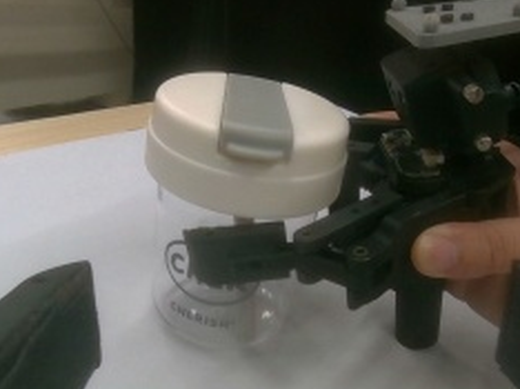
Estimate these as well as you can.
**Camera-to-lid at pixel (245, 134) range (centimeters)? Leave out the unit.**
16.2

**How wide should I open the fingers to get around the lid at pixel (245, 134) (centimeters)? Leave out the unit.**
7.6

